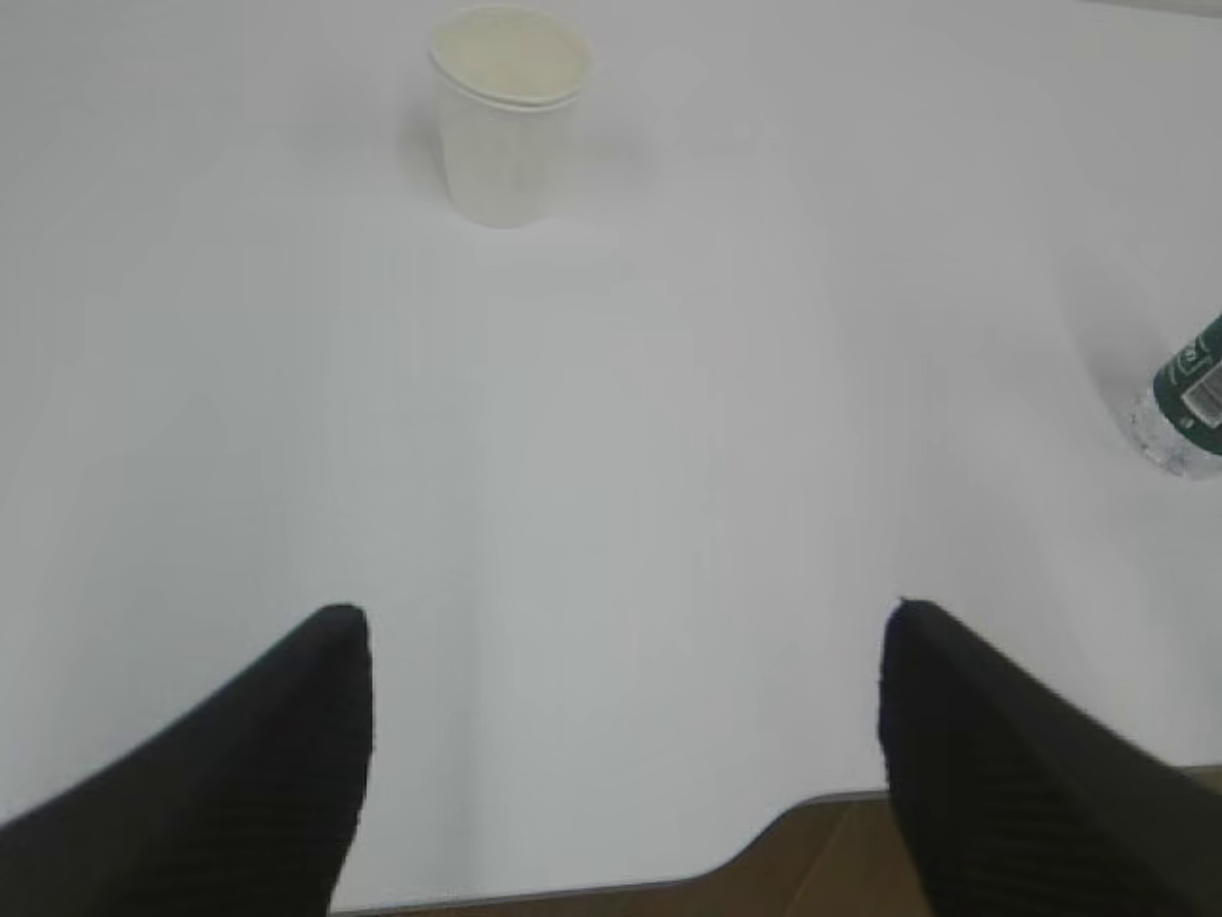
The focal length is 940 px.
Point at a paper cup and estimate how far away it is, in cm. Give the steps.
Location: (510, 115)
Edges: (433, 90), (561, 135)
Size in pixels = sqrt((561 - 433)**2 + (135 - 90)**2) = 136 px
Real size ~ 6.2 cm
Distance = focal length * real size / size in pixels = 940 * 6.2 / 136 = 42.9 cm
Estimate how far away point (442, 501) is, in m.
0.403
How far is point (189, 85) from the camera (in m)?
0.508
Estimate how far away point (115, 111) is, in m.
0.487
